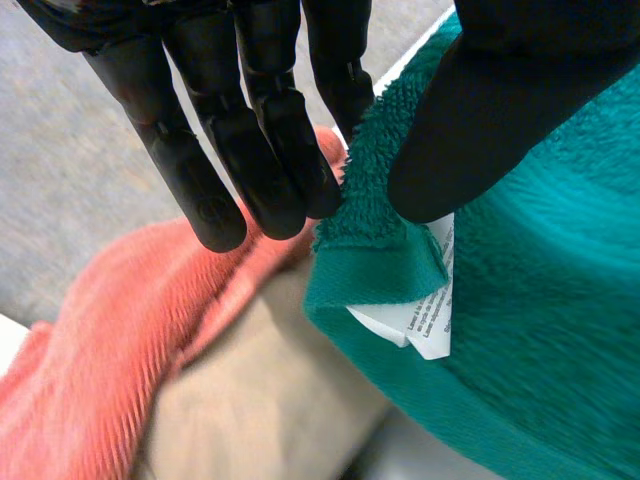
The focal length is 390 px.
Which is at a greater distance from the camera, the spot at pixel (285, 418) or the spot at pixel (172, 315)?
The spot at pixel (172, 315)
What is the true 3D distance from the spot at pixel (258, 313) to the spot at pixel (172, 315) in centimetres?
3.5 cm
Depth reading at the spot at pixel (61, 209) in centimetres?
52.7 cm
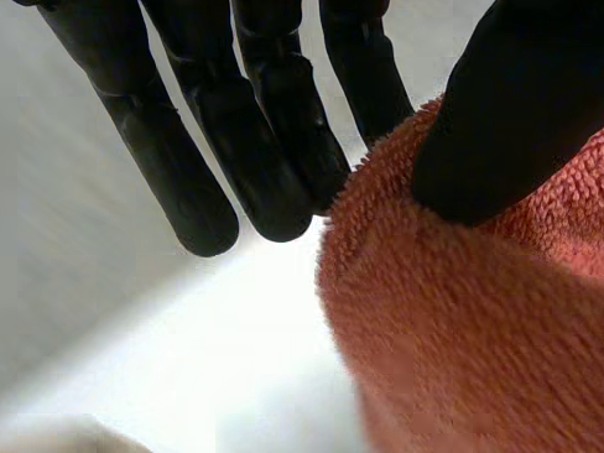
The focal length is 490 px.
Which is at a greater distance from the camera, the spot at pixel (444, 11) or the spot at pixel (55, 352)?
The spot at pixel (444, 11)
What is the true 3D distance from the spot at pixel (162, 381) to the spot at pixel (97, 275) in centimetres?
19.6 cm
Depth reading at the spot at pixel (66, 308) in centimetres?
53.5 cm
